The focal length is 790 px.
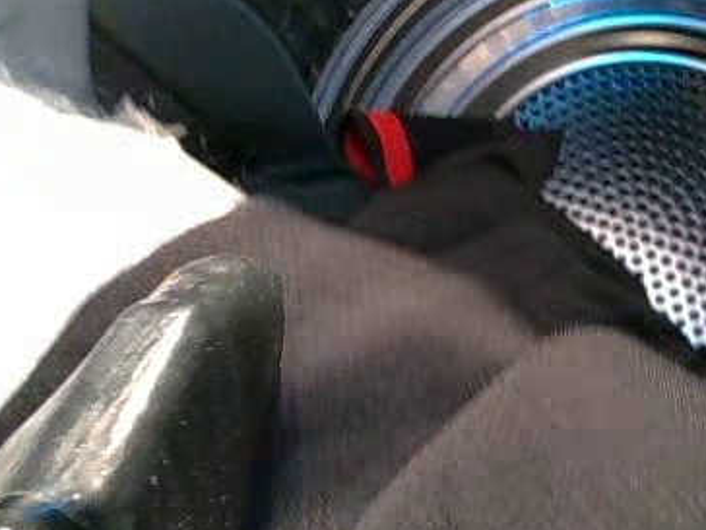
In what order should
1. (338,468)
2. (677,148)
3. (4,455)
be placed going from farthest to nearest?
(677,148)
(338,468)
(4,455)

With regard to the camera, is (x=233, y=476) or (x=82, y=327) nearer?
(x=233, y=476)

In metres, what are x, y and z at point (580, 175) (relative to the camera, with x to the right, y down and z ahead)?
(0.205, -0.080, 0.695)

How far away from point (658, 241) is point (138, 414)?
26.30 inches

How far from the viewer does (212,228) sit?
0.408ft

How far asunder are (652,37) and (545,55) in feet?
0.31

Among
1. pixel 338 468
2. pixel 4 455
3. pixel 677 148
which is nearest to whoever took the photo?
pixel 4 455

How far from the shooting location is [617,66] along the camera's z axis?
69.6cm

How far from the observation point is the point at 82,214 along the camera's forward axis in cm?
12.4

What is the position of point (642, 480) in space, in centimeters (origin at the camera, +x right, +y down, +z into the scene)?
(3.1, 2.3, 8.1)

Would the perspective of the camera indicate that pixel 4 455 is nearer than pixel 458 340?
Yes

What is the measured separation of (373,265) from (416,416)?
3.3 centimetres

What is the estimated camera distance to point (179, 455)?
67 mm

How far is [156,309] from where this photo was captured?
82 millimetres

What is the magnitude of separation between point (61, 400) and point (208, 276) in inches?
1.08

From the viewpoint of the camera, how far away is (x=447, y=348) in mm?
105

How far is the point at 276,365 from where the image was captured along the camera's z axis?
10.0 cm

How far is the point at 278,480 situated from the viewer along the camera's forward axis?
91 mm

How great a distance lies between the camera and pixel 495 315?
0.375 ft

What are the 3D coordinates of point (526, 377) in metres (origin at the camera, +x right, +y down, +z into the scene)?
(0.022, 0.015, 0.100)

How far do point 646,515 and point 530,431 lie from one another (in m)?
0.02

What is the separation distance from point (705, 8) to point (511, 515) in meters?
0.69
